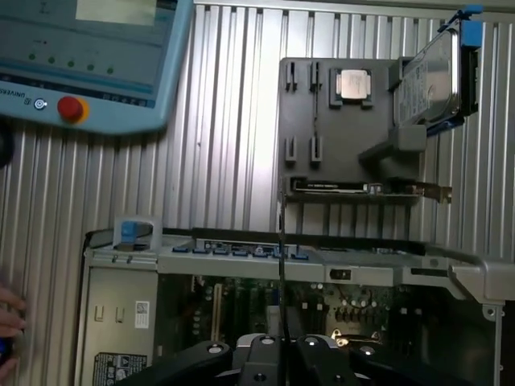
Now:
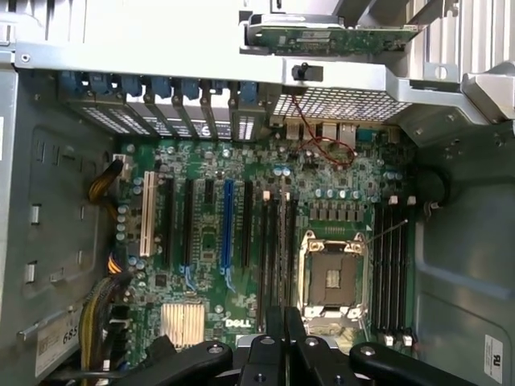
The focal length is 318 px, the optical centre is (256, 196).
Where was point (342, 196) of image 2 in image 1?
[363, 305]
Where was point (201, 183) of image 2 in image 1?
[255, 292]
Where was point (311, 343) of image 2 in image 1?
on the gripper
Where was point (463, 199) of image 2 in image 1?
[455, 326]
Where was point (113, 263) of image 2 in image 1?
hidden
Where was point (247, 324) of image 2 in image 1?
out of view
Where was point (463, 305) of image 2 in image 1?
out of view
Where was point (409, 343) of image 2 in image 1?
out of view
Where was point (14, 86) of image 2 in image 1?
[155, 281]
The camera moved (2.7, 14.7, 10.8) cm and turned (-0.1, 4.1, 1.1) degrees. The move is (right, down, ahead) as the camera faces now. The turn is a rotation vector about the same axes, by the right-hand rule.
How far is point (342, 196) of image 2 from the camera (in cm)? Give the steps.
Match in image 1: (363, 305)
Lens distortion: small
Corrected for the turn = (363, 305) rotated by (0.1, -4.1, -1.1) degrees = (340, 300)
Disparity in y = 300 - 196 = 104 px
Pixels from centre = 300 - 196 = 104 px
Depth = (focal length * move down - pixels from centre * move ahead) / disparity = (318 * 14.7 - 104 * 10.8) / 104 = (4674.6 - 1123.2) / 104 = 3551.4 / 104 = 34.1 cm
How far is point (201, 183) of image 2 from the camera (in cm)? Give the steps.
Match in image 1: (255, 292)
Lens distortion: small
Corrected for the turn = (255, 292) rotated by (0.1, -4.1, -1.1) degrees = (234, 292)
Disparity in y = 292 - 183 = 109 px
Pixels from centre = 292 - 196 = 96 px
Depth = (focal length * move down - pixels from centre * move ahead) / disparity = (318 * 14.7 - 96 * 10.8) / 109 = (4674.6 - 1036.8) / 109 = 3637.8 / 109 = 33.4 cm
